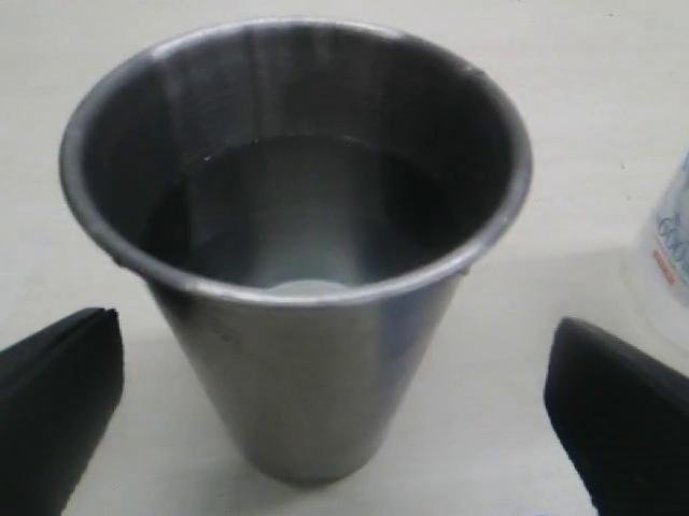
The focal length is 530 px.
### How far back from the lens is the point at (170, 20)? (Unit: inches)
15.5 in

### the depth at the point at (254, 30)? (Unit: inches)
5.1 in

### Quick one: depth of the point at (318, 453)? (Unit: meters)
0.148 m

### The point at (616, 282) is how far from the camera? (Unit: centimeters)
23.4 cm

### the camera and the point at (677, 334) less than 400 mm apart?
yes

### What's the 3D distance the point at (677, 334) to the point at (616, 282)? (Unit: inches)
1.3 in

